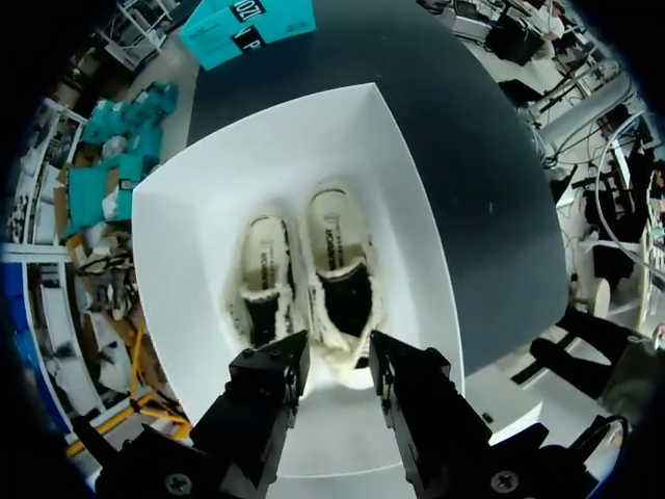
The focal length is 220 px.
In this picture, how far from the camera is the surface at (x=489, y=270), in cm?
28.5 centimetres

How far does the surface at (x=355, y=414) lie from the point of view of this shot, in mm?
277 millimetres

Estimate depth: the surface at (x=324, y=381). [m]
0.287 metres

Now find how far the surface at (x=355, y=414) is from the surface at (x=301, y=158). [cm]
38.5 centimetres

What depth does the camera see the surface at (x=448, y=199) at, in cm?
29.1 centimetres

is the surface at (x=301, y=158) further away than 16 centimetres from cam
yes

